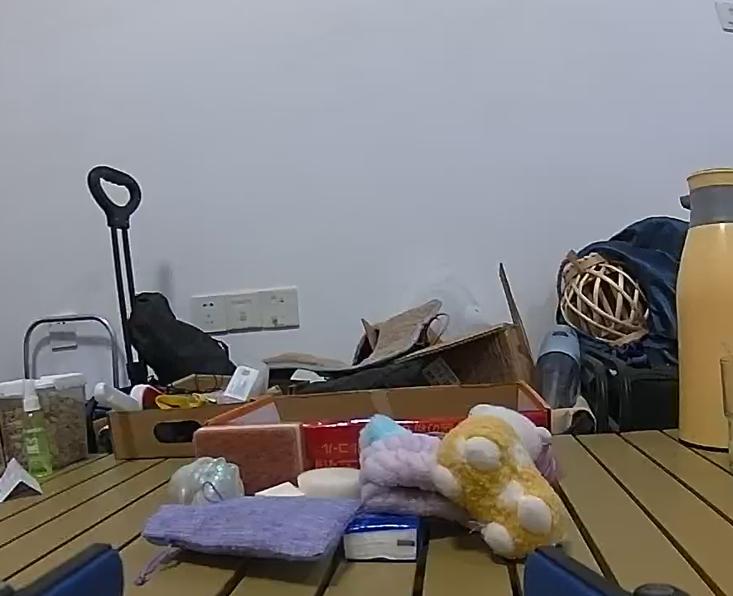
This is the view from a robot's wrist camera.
Depth of the spot at [230, 330] from the viewer in inches?
54.6 in
Depth of the spot at [209, 381] from the viewer in inches?
41.7 in
Depth of the spot at [721, 269] from the viewer in inches?
22.9 in
Depth of the spot at [391, 36] from the viewer in inches?
53.7 in
